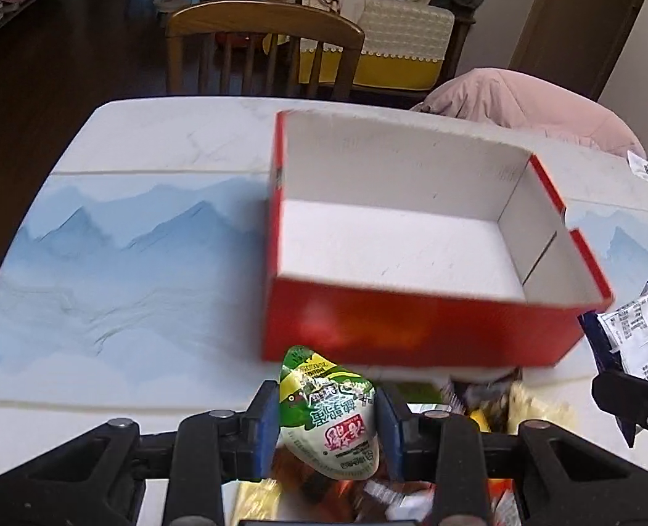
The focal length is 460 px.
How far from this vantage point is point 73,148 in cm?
50.8

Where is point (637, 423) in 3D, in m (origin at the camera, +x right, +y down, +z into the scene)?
(0.122, 0.061, 0.141)

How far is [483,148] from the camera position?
46.1cm

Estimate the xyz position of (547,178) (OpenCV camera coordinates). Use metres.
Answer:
(0.230, -0.090, 0.433)

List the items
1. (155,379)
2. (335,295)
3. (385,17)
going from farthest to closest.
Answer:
(385,17)
(155,379)
(335,295)

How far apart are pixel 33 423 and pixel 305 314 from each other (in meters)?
0.226

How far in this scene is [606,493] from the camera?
58 mm

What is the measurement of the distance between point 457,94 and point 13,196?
5.082 feet

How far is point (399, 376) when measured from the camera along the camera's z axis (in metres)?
0.372

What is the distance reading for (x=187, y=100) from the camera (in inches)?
24.36

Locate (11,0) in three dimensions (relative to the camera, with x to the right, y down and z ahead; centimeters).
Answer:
(-233.6, -200.1, 243.8)

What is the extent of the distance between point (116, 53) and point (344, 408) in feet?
9.346

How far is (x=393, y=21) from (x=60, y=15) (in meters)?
2.706

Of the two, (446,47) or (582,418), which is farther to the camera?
(446,47)

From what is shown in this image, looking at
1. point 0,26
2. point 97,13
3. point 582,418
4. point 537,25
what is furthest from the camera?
point 97,13

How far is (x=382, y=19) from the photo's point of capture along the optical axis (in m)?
1.829

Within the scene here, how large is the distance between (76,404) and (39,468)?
276 mm

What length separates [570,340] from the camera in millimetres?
362

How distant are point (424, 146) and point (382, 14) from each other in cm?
167.9

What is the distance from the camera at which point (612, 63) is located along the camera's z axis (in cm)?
216.8

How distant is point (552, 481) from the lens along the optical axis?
0.067 meters

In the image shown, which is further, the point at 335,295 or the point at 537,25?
the point at 537,25

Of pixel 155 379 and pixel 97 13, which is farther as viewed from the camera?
pixel 97 13
